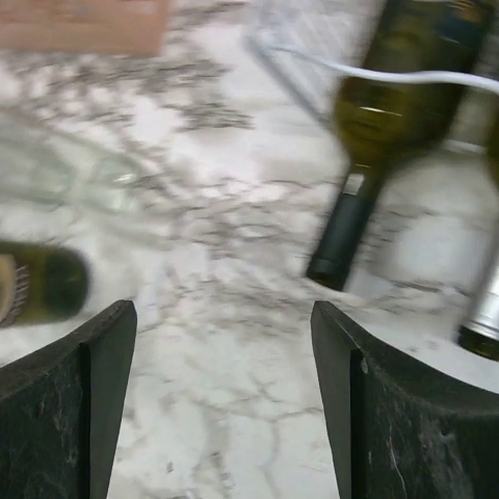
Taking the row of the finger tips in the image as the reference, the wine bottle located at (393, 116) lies above it.
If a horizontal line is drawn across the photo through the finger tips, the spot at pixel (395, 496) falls below it.
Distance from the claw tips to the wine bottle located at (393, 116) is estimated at 0.159 m.
